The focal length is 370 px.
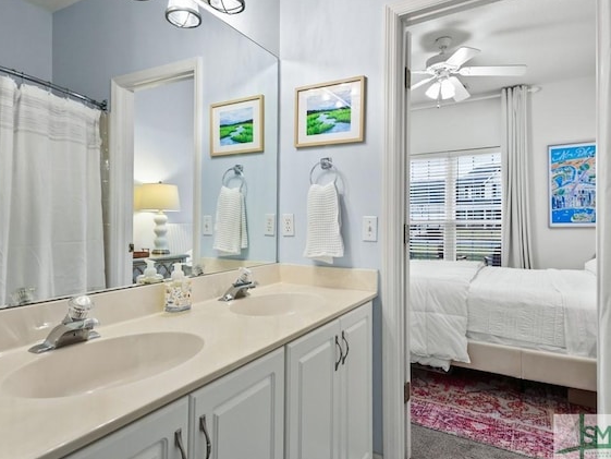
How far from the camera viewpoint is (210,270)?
1702 mm

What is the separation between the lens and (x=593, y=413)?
2.19 m

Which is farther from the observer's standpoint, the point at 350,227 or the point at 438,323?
the point at 438,323

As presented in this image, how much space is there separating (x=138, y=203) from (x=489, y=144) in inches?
173

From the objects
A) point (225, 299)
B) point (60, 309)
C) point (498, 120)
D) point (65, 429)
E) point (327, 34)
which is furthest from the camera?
point (498, 120)

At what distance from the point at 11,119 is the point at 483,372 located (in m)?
3.08

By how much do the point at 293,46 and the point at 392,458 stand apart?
82.7 inches

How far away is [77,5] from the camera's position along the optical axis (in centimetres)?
118

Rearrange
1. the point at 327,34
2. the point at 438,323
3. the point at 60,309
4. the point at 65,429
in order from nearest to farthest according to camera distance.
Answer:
the point at 65,429, the point at 60,309, the point at 327,34, the point at 438,323

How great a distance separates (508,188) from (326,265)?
342 centimetres

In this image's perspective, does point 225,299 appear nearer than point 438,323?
Yes

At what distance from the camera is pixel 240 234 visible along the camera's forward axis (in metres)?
1.93

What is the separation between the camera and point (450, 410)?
7.32 feet

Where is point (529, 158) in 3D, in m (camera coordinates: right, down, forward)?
(2.62, -0.82, 4.23)

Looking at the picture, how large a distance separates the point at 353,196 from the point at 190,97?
0.85m

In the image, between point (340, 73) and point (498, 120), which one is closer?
point (340, 73)

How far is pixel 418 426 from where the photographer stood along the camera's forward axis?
207 cm

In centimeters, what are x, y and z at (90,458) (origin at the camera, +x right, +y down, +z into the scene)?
(-34, 36, 59)

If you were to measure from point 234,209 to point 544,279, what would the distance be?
2.44m

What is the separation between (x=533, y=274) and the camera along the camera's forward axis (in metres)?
3.12

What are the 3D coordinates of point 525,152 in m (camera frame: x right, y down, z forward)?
(2.55, -0.90, 4.21)

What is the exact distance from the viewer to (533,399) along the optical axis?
7.74 ft

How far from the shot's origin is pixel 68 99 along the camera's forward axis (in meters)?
1.15
